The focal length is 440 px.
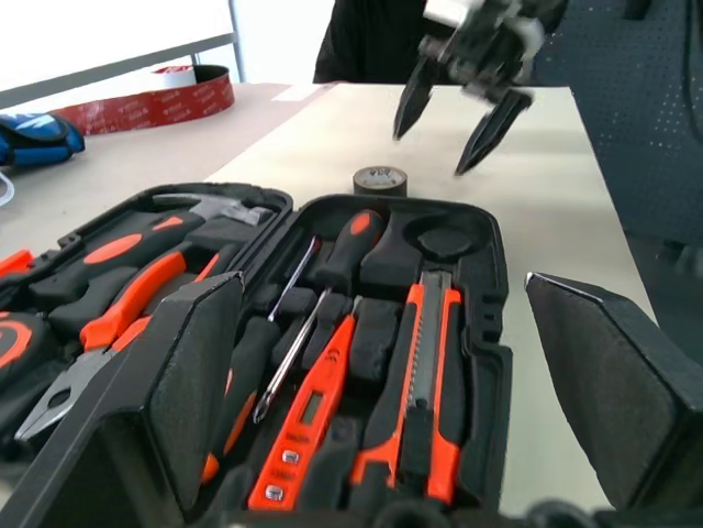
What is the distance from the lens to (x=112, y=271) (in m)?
0.262

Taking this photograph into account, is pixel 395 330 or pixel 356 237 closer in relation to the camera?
pixel 395 330

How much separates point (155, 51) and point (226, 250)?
1.090 m

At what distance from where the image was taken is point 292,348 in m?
0.206

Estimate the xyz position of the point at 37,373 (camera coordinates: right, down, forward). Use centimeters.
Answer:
(-14.5, 4.9, 19.7)

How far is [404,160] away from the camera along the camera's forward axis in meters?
0.457

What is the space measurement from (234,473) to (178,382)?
0.353ft

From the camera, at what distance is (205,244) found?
0.956ft

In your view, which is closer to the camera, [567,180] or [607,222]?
[607,222]

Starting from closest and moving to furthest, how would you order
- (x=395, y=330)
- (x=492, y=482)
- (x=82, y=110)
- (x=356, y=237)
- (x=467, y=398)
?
(x=492, y=482) < (x=467, y=398) < (x=395, y=330) < (x=356, y=237) < (x=82, y=110)

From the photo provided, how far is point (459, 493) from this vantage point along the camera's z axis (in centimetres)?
14.7

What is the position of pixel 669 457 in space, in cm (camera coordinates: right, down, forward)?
(4.5, 2.7, 6.0)

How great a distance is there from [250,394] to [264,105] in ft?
2.025

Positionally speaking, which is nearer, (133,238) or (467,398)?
(467,398)

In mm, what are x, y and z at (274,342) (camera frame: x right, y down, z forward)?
(-38, 37, 212)

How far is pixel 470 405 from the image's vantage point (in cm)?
17.5

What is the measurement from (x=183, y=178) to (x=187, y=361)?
0.426 meters

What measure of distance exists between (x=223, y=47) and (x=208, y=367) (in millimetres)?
1542

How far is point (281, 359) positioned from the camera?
20.6 cm

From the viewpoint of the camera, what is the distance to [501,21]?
0.277 m

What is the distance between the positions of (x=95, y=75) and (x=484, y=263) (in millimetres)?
1044

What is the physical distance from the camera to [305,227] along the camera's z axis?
31.0cm

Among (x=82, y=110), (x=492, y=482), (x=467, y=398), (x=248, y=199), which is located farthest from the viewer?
(x=82, y=110)
